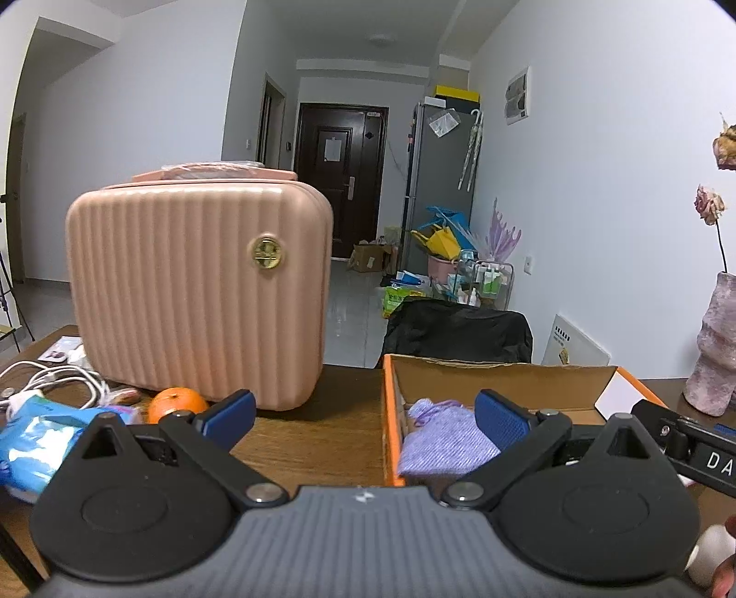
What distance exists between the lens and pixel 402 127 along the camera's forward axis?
4.146 meters

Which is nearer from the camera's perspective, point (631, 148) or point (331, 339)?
point (631, 148)

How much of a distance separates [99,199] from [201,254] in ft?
0.464

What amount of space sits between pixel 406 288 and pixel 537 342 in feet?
4.431

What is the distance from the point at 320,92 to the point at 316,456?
4791mm

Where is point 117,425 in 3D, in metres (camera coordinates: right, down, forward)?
(-0.071, 0.033, 0.075)

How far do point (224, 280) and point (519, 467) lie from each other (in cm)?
28.6

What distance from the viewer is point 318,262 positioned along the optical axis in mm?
308

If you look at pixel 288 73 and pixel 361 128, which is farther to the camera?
pixel 361 128

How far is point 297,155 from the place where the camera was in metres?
4.265

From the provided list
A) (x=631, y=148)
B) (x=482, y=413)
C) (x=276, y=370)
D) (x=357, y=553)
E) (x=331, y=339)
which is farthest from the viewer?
(x=331, y=339)

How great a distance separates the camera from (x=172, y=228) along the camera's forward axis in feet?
0.902

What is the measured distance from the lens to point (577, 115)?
1155mm

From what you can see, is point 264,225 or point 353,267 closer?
point 264,225

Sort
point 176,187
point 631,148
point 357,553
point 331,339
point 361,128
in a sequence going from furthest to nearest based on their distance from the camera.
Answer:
point 361,128 → point 331,339 → point 631,148 → point 176,187 → point 357,553

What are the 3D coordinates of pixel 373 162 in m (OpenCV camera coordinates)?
(0.090, -1.942, 4.324)

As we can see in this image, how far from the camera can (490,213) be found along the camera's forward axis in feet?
7.598

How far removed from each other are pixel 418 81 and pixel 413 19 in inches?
58.90

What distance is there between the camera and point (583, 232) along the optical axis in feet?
3.901

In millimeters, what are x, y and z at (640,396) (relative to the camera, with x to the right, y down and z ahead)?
(346, 112, 322)

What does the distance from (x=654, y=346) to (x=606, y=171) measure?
687 mm

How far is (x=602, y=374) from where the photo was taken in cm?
38.1

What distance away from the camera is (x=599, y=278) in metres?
1.080
